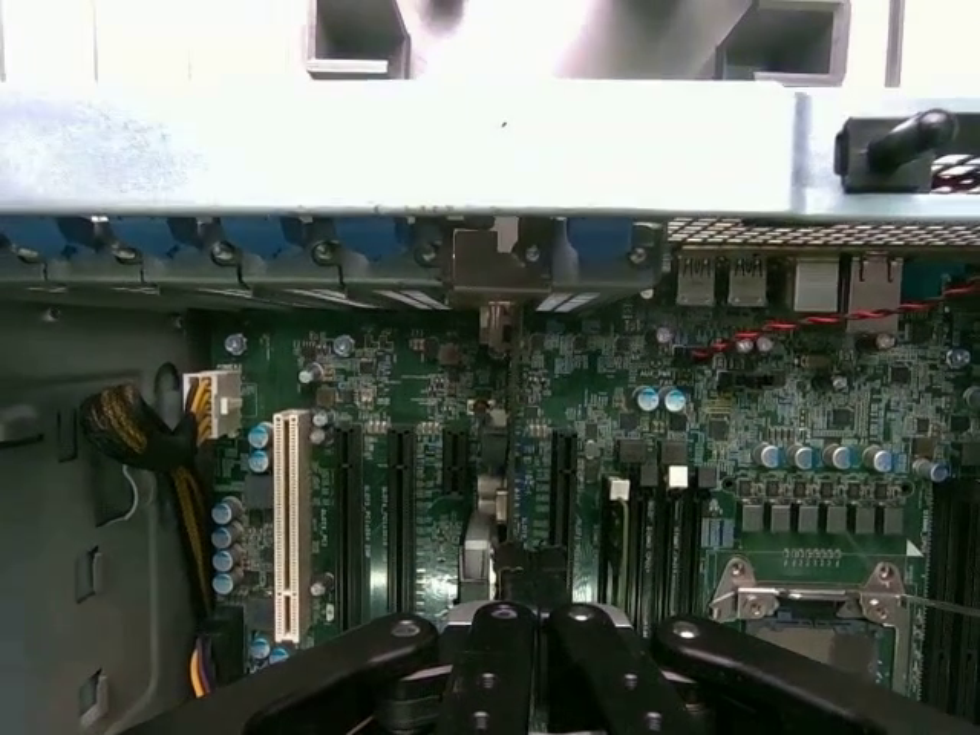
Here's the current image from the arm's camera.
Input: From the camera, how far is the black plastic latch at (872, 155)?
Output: 2.9 inches
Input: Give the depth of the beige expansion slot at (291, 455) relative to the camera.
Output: 8.7 inches
